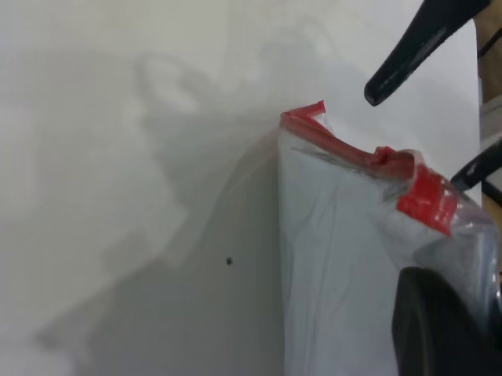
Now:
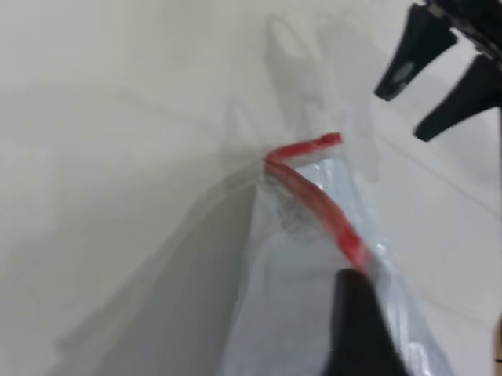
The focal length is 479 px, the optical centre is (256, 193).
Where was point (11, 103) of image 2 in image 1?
out of view
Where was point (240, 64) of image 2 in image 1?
[175, 38]
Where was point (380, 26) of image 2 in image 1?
out of view
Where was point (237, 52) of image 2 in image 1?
[171, 24]
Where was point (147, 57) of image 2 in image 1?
[57, 39]
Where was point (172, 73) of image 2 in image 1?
[91, 55]
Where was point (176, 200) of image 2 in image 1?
[102, 208]
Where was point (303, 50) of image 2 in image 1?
[250, 15]
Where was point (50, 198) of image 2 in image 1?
out of view
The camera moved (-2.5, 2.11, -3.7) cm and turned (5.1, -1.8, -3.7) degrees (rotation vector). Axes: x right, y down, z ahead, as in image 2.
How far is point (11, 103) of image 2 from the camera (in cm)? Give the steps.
Same point in image 1: out of view, so can't triangulate
Depth by eye ≈ 25.5 cm
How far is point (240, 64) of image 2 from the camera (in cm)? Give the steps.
Same point in image 1: (175, 38)
Lens distortion: small
Corrected for the turn = (175, 38) rotated by (-5.1, 1.8, 3.7) degrees = (201, 80)
Shift in x = 201 - 240 = -39 px
Pixels from centre = 201 - 256 = -55 px
Depth = (focal length * move right - pixels from centre * move ahead) / shift = (479 * (-2.5) - (-55) * (-3.7)) / (-39) = (-1197.5 - 203.5) / (-39) = -1401 / (-39) = 35.9 cm
